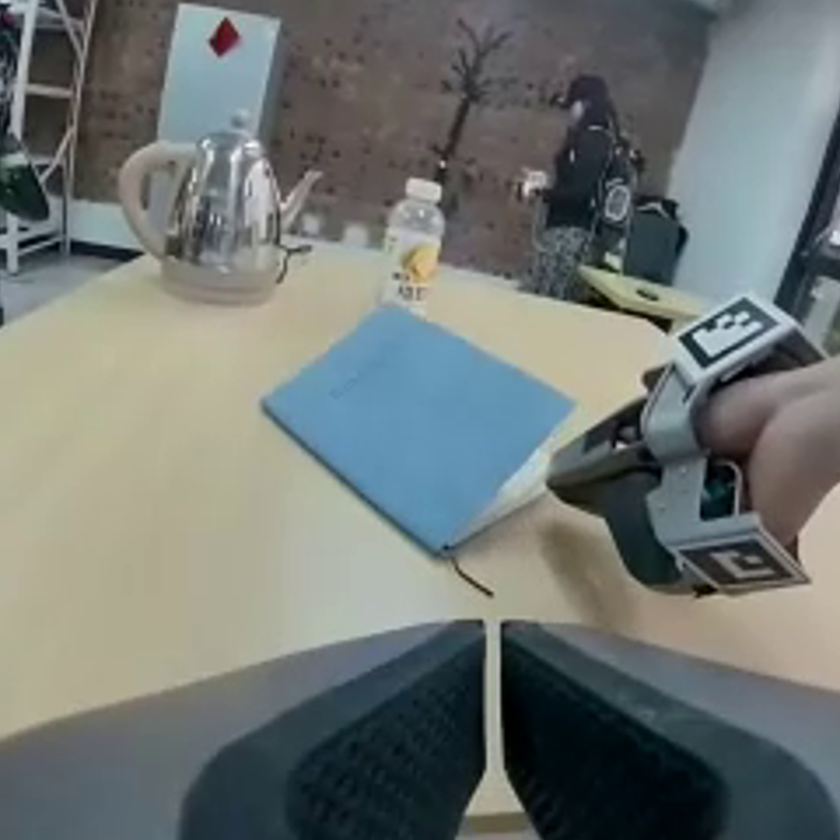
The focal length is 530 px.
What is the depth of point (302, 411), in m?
0.406
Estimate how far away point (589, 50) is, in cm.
304.1
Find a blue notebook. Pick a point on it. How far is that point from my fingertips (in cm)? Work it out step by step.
Where the fingertips would meet: pixel (513, 615), depth ~ 11.0 cm
Blue notebook: pixel (411, 411), depth ~ 38.4 cm
Ahead = object depth - fingertip depth = 38.4 - 11.0 = 27.4 cm
Right of the fingertips ~ -5.7 cm
Down from the fingertips ~ -2.5 cm
Total distance = sqrt(ahead**2 + right**2 + down**2) = sqrt(27.4**2 + (-5.7)**2 + (-2.5)**2) = 28.1 cm
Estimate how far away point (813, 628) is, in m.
0.321
